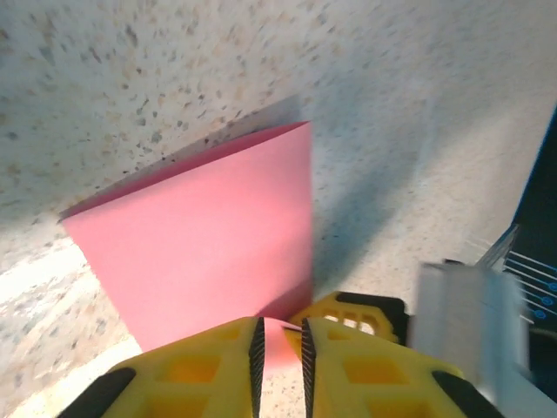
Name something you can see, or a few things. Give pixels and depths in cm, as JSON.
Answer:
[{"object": "paper", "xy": [209, 235], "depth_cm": 14.1}]

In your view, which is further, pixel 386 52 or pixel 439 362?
pixel 386 52

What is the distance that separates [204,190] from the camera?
0.13 m

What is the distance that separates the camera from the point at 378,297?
0.18 meters

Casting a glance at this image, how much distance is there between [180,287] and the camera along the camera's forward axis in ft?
0.46

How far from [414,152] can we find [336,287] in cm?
11.0

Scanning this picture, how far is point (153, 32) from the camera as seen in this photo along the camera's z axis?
0.10 meters

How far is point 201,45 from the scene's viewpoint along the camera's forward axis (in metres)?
0.11

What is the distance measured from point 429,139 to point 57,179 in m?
0.23

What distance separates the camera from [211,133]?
0.12 metres

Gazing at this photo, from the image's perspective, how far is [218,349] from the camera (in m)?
0.07

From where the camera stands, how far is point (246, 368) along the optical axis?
6.3 cm

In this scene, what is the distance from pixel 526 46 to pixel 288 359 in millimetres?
344

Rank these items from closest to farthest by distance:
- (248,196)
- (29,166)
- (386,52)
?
(29,166), (248,196), (386,52)

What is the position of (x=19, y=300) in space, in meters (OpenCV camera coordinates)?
(-0.078, 0.028, 0.101)

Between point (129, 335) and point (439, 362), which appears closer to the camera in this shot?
point (439, 362)

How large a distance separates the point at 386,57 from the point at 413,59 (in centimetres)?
2.8

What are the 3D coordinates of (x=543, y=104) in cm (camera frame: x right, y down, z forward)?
(33.8, -13.2, 42.7)
